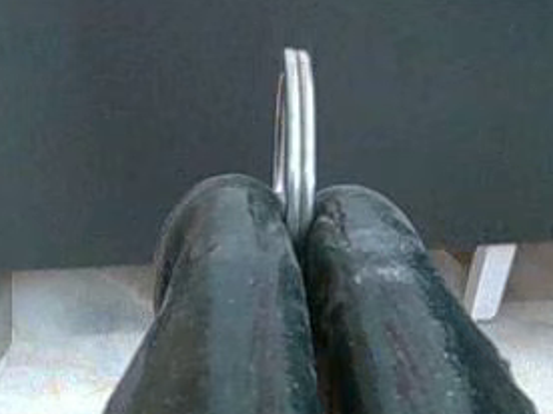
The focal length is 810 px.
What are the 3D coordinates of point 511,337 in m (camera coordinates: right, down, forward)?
(0.316, 0.176, 1.087)

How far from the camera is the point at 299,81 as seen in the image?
0.344ft

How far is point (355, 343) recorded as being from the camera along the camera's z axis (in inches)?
2.54

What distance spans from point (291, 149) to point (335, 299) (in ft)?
0.091

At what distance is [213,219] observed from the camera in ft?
0.247

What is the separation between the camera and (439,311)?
68mm

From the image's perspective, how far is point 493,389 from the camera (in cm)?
6.2

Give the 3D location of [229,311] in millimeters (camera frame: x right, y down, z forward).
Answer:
(-4, 8, 63)

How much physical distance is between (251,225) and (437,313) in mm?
19

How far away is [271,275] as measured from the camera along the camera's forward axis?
2.67 inches

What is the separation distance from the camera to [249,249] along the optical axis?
0.071m

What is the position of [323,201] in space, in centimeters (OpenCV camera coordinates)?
(0.5, -0.1, 8.9)

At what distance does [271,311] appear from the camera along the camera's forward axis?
2.51 inches

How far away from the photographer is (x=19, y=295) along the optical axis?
113.7cm
